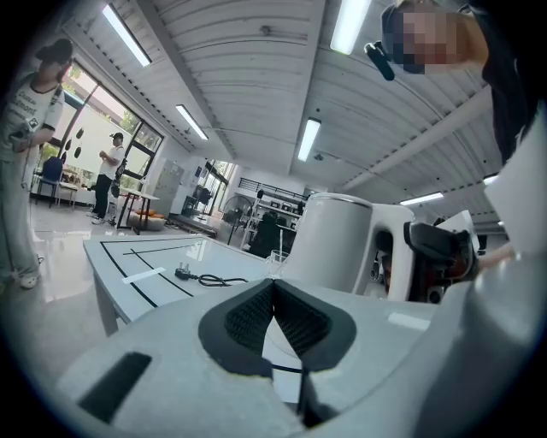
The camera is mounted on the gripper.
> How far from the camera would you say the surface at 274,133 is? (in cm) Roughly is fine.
approx. 253 cm
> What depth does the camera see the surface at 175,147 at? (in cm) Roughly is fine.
approx. 324 cm
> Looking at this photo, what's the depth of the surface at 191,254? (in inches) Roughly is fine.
approx. 17 in
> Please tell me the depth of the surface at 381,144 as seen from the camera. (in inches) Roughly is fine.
approx. 68 in
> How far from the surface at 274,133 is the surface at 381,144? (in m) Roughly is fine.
approx. 2.15 m
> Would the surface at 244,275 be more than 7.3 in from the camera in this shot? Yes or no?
yes
